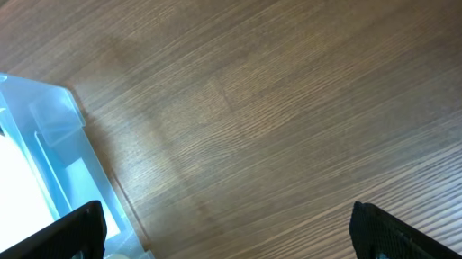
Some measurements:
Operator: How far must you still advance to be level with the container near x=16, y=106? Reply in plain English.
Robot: That'd be 21.9 cm.
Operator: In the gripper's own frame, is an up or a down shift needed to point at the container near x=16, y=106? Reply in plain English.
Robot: Go down.
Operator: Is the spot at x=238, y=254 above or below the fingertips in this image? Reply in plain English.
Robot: The spot at x=238, y=254 appears below the fingertips in the image.
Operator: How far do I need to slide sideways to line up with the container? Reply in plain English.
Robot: It comes to 24.3 cm left.
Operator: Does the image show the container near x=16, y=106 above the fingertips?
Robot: Yes.
